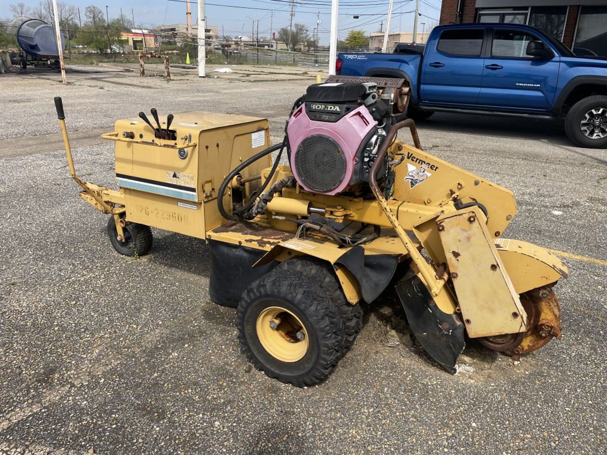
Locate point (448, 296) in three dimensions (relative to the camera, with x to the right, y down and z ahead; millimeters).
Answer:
(827, 395, 2754)

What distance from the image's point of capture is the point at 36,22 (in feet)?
72.0

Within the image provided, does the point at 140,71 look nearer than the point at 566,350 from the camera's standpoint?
No

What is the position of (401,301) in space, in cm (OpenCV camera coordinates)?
(60, 45, 298)

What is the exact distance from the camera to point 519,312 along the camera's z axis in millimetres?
2535

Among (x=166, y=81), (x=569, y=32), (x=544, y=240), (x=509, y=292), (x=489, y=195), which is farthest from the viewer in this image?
(x=166, y=81)

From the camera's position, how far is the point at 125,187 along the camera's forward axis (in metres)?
3.77

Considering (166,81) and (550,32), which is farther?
(166,81)

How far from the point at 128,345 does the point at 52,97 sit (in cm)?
1345

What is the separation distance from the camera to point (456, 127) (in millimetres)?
11305

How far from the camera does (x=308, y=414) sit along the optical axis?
260 cm

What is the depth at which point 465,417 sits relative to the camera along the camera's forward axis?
2602mm

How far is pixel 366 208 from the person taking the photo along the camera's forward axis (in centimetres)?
305

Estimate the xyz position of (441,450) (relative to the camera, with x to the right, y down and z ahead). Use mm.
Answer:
(681, 1103, 2391)

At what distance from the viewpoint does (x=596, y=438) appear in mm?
2479

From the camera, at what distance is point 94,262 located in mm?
4344

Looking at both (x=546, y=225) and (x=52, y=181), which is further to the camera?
(x=52, y=181)

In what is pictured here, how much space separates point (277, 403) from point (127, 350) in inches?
43.2

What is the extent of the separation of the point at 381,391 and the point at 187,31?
46893 mm

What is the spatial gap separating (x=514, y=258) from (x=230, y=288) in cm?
185

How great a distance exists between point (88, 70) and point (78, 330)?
24534mm

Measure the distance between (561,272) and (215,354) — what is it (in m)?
2.13

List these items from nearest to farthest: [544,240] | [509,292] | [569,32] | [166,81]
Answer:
[509,292]
[544,240]
[569,32]
[166,81]
